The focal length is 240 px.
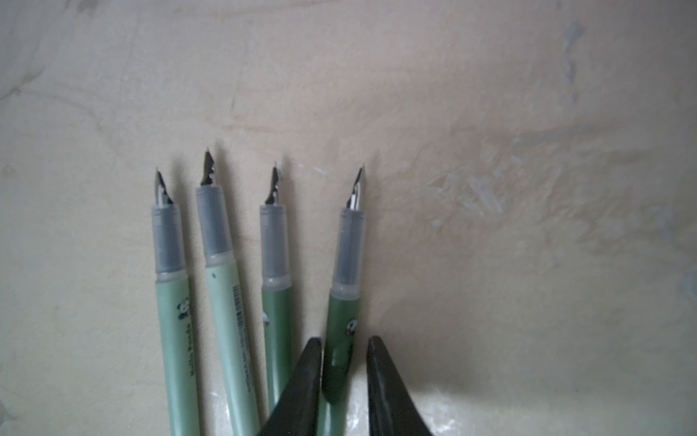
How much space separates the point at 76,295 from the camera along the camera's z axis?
12.4 centimetres

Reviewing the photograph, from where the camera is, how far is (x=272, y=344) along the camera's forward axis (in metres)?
0.10

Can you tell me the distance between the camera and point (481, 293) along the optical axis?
92 millimetres

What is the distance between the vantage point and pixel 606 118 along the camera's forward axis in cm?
8.4

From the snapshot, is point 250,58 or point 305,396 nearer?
point 305,396

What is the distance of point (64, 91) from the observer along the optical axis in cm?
12.2

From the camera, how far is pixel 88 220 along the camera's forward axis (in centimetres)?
12.2

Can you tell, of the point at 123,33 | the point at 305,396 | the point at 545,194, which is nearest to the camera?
the point at 305,396

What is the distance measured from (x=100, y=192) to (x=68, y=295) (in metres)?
0.05

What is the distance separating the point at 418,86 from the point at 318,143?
4.3 centimetres

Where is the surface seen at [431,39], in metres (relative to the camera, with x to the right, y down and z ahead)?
(0.033, -0.062, 0.093)

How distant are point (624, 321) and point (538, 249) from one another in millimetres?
35

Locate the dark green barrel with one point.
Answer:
(341,313)

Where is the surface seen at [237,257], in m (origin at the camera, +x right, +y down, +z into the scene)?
(-0.047, 0.017, 0.108)

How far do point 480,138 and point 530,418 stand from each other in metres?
0.10

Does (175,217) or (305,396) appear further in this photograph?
(175,217)

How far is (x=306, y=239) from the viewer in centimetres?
10.3

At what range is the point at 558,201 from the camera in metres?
0.09
